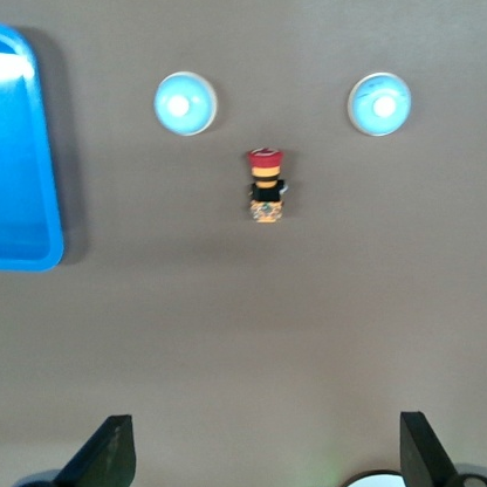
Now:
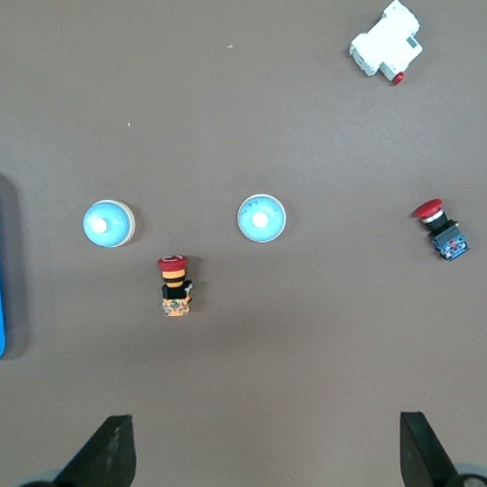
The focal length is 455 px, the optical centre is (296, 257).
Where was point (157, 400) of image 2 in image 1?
[236, 314]
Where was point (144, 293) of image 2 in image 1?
[227, 192]
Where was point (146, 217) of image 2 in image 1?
[232, 96]
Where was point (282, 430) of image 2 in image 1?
[374, 350]
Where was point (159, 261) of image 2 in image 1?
[248, 154]
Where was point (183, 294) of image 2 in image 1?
[276, 196]
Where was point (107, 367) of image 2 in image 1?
[180, 276]
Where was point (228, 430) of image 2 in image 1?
[314, 348]
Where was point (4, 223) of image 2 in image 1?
[52, 98]
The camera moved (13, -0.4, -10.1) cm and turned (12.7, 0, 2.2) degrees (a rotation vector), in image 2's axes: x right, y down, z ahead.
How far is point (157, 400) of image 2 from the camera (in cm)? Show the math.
Match in image 1: (236, 314)
Lens distortion: small
Corrected for the turn = (236, 314) rotated by (-12.7, 0, -2.2) degrees = (237, 424)
Shift in x = 237 - 157 = 80 px
Pixels from centre = 237 - 296 = -59 px
Depth = (focal length * move right - pixels from centre * move ahead) / shift = (455 * 13 - (-59) * (-10.1)) / 80 = (5915 - 595.9) / 80 = 5319.1 / 80 = 66.5 cm
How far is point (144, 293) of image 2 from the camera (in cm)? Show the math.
Match in image 1: (227, 192)
Lens distortion: small
Corrected for the turn = (227, 192) rotated by (-12.7, 0, -2.2) degrees = (227, 296)
Shift in x = 227 - 144 = 83 px
Pixels from centre = 227 - 296 = -69 px
Depth = (focal length * move right - pixels from centre * move ahead) / shift = (455 * 13 - (-69) * (-10.1)) / 83 = (5915 - 696.9) / 83 = 5218.1 / 83 = 62.9 cm
